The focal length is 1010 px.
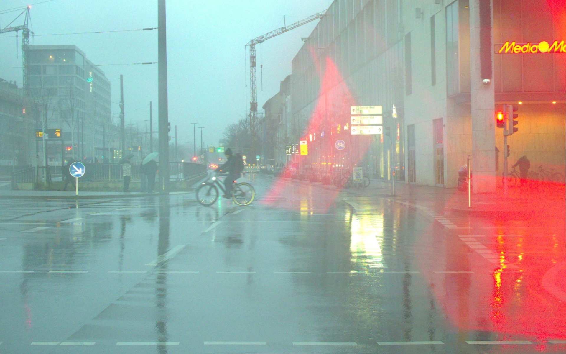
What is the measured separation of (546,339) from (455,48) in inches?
1716

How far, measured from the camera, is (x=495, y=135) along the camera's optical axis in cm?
4502

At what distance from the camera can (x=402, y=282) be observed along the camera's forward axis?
56418mm

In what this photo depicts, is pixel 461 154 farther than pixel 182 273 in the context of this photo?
Yes

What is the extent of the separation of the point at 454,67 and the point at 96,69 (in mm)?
19786

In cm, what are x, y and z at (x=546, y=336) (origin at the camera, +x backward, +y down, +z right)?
(-855, 137, 225)

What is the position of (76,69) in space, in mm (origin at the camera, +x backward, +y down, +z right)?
(-39122, -4007, -7918)

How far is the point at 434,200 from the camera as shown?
185 ft

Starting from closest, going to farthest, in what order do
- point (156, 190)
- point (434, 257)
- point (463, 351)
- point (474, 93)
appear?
point (463, 351) < point (156, 190) < point (474, 93) < point (434, 257)

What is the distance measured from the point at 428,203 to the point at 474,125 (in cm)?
712

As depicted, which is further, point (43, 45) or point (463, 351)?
point (43, 45)

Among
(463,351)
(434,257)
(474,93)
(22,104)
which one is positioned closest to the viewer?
(463,351)

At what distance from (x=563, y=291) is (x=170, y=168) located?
116ft

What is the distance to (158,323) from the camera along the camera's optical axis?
918 cm

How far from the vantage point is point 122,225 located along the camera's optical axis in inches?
1561

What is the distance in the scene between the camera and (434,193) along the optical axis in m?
56.4

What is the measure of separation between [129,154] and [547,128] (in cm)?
2253

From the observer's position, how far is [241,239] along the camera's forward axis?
31.1 meters

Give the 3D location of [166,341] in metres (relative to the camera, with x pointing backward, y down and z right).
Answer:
(-8.25, 1.36, -0.93)

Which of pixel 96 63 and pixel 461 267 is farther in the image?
pixel 461 267

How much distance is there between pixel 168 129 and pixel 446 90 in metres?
15.6

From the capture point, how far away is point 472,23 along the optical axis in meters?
55.6

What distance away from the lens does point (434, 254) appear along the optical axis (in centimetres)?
5627
